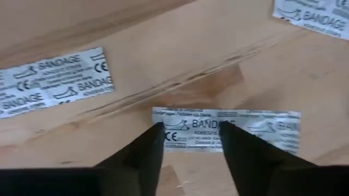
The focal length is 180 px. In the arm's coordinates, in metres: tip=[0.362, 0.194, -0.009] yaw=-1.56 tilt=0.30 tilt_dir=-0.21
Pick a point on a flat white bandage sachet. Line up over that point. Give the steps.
Flat white bandage sachet: pixel (256, 131)
Where the gripper would land: (195, 127)
Error right in the image ≈ 0.040 m
Error up in the image ≈ -0.002 m
Image right, in the arm's axes = (cos(yaw), sin(yaw)) = (cos(-1.56), sin(-1.56)) = (0.011, -1.000)
Image up, in the arm's axes = (-sin(yaw), cos(yaw)) = (1.000, 0.011)
Move = error right * image right + error up * image up = 0.040 * (0.011, -1.000) + (-0.002) * (1.000, 0.011) = (-0.002, -0.040) m
Target = tip + move = (0.362, 0.194) + (-0.002, -0.040) = (0.360, 0.154) m
Distance to move = sqrt((-0.002)^2 + (-0.040)^2) = 0.040 m
Lined up already (within 0.02 m)? 0.040 >= 0.02, so no
